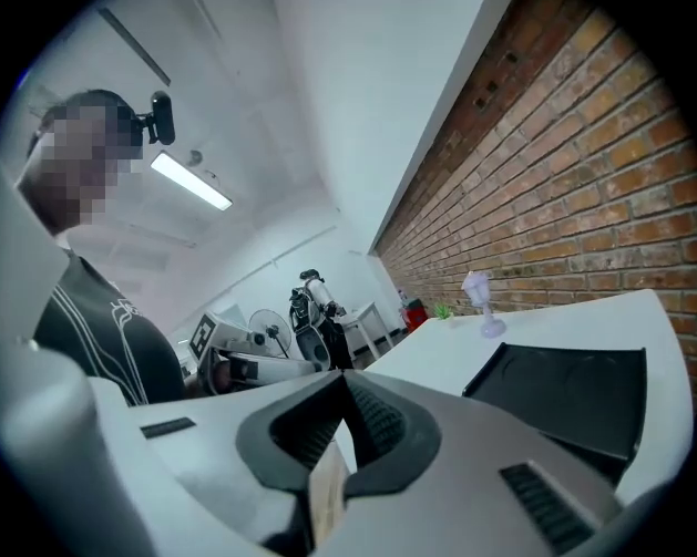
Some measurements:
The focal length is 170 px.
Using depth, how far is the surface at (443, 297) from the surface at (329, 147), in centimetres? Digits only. 174.6
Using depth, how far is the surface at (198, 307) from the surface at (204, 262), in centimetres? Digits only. 83.7
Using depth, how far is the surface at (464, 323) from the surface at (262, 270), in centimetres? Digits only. 275.1
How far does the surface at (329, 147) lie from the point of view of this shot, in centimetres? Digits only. 141.6
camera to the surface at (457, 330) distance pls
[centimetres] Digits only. 50.1
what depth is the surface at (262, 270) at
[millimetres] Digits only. 2551
